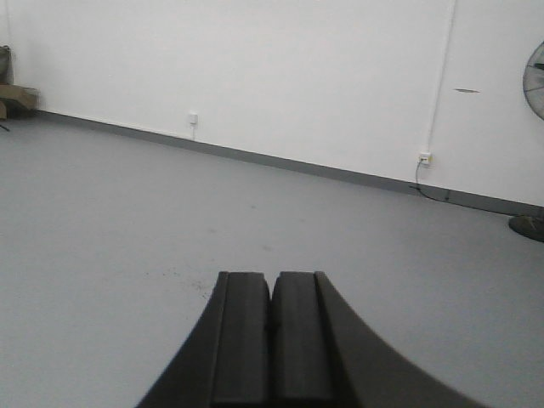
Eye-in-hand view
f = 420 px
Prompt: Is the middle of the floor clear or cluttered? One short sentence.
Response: The middle of the floor is clear.

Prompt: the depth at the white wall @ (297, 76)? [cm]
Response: 336 cm

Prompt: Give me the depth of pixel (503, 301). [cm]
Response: 187 cm

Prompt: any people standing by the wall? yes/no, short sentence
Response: No, there is nobody by the wall.

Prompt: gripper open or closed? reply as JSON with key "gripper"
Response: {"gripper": "closed"}

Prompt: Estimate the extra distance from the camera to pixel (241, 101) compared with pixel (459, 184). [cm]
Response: 58 cm

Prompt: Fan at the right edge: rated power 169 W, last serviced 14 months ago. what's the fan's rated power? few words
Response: 169 W

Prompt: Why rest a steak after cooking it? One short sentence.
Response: Resting lets the meat hold on to more of its juices when it's cut.

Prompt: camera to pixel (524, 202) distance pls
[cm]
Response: 290 cm

